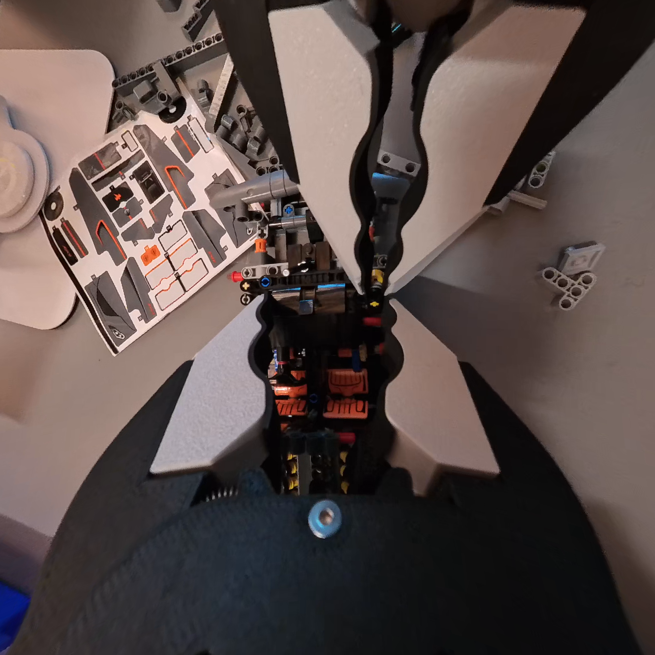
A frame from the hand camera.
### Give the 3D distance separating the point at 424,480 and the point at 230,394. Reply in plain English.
~5.5 cm

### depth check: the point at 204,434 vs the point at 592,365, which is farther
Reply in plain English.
The point at 592,365.

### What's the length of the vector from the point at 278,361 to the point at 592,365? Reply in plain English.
Approximately 17.3 cm.

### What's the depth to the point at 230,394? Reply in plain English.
It's roughly 7.9 cm from the lens.

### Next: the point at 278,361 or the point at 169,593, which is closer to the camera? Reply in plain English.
The point at 169,593 is the nearer one.

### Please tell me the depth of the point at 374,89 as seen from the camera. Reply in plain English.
6.7 cm from the camera.

